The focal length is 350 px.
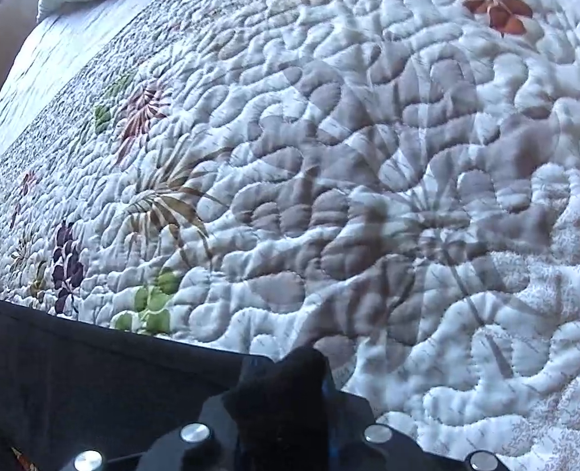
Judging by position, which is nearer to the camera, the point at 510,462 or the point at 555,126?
the point at 510,462

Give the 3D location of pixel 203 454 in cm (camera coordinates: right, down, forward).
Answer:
(-2.1, 5.2, 7.0)

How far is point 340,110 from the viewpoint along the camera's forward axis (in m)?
0.175

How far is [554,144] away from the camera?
119 millimetres

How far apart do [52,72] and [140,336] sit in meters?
0.823

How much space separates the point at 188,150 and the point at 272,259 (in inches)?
4.21

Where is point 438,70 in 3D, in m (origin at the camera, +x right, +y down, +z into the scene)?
(0.076, -0.088, 0.156)

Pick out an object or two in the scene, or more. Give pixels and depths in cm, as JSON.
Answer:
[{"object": "pants", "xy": [85, 383], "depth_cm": 20.0}, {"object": "quilt", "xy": [455, 194], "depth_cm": 13.7}]

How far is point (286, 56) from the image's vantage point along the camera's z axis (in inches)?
8.21

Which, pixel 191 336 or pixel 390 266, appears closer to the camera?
pixel 390 266

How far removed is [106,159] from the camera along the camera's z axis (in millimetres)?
285

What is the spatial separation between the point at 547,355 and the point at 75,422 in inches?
11.34

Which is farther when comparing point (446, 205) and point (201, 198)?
point (201, 198)

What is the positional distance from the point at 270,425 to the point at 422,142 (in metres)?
0.133

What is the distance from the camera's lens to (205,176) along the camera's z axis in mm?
207

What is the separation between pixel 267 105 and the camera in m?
0.202

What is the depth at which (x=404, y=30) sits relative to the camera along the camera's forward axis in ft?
0.566

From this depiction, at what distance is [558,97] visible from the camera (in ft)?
0.399
